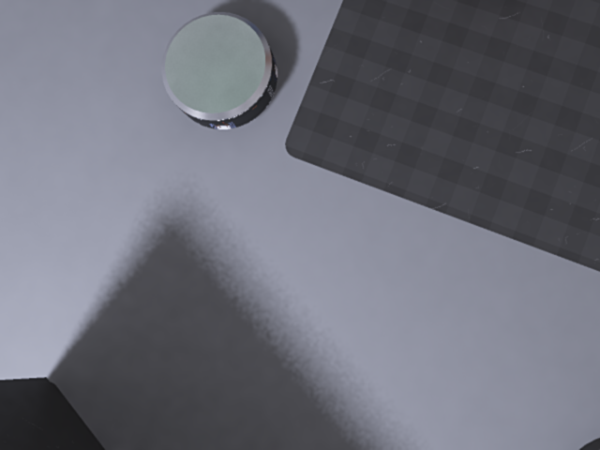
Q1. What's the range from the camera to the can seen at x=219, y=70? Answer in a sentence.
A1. I'd say 50.6 centimetres.

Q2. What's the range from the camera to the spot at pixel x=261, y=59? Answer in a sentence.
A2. I'd say 50.3 centimetres.

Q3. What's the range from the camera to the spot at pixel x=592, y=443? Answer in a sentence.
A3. I'd say 46.6 centimetres.

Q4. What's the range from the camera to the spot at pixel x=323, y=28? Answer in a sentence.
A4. I'd say 53.7 centimetres.

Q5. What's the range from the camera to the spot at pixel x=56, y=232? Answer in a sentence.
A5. I'd say 54.4 centimetres.

